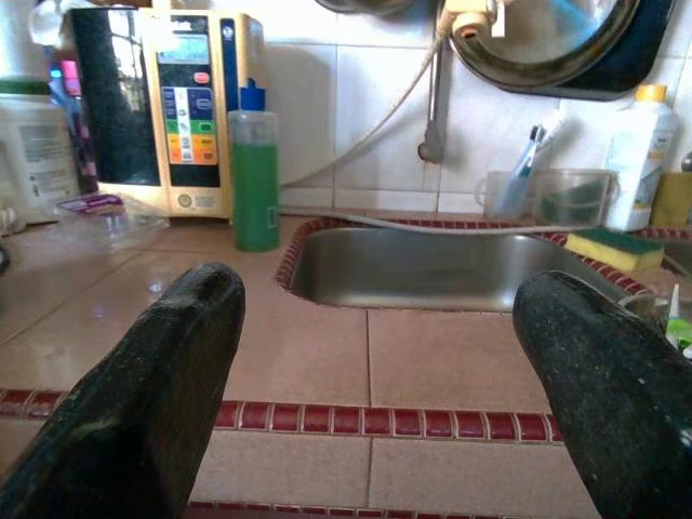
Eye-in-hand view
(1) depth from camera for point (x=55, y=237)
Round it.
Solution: 56 cm
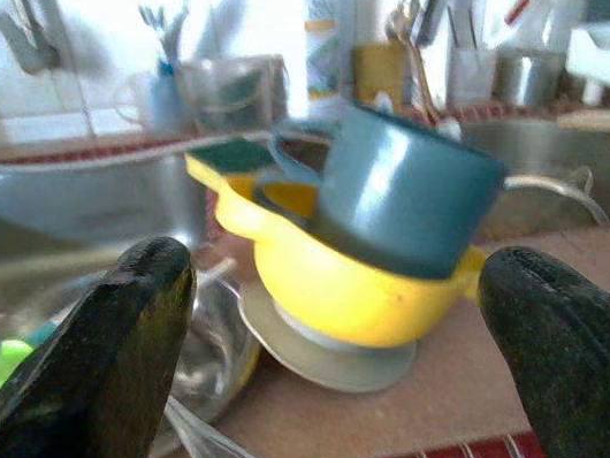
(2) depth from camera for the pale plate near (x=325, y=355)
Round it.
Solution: 21 cm
